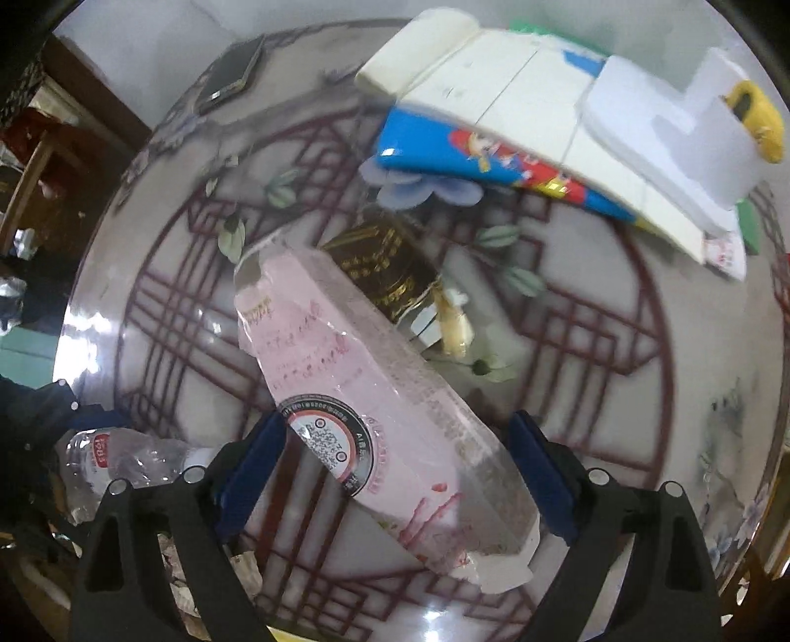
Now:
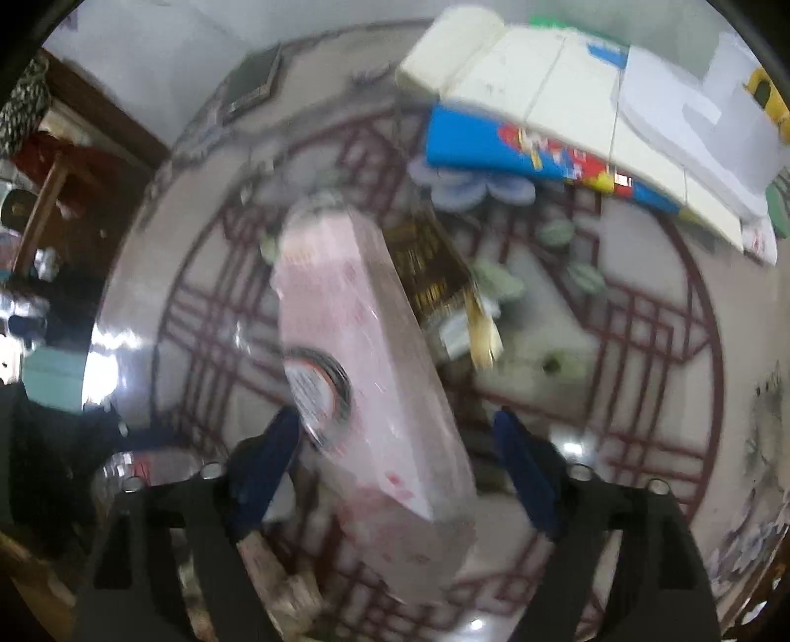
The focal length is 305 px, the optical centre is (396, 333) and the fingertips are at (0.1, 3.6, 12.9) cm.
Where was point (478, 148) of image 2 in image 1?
[428, 151]
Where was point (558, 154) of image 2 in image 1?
[508, 159]
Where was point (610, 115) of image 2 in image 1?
[570, 123]
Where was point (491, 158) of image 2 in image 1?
[439, 161]
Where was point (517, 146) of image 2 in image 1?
[467, 150]
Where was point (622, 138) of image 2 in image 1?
[580, 145]
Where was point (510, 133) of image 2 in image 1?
[461, 137]
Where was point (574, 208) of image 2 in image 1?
[520, 212]
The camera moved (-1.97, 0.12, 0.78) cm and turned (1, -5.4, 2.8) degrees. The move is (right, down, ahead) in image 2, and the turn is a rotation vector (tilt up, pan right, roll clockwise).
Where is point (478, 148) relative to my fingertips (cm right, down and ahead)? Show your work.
Match in image 1: (428, 151)
Lens distortion: too large to triangulate
Estimated depth ≈ 15.1 cm
Right of the camera ≈ 4.8 cm
Down from the camera ≈ -10.9 cm
Offset = (right, down, depth) - fingertips = (4.8, -10.9, 15.1) - (0.1, 3.6, 12.9) = (4.7, -14.5, 2.2) cm
Is that point where the fingertips would close? no
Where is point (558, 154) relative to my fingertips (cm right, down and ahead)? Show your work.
Match in image 1: (508, 159)
Lens distortion: too large to triangulate
Estimated depth ≈ 13.5 cm
Right of the camera ≈ 9.4 cm
Down from the camera ≈ -10.3 cm
Offset = (right, down, depth) - fingertips = (9.4, -10.3, 13.5) - (0.1, 3.6, 12.9) = (9.3, -13.9, 0.6) cm
Is that point where the fingertips would close? no
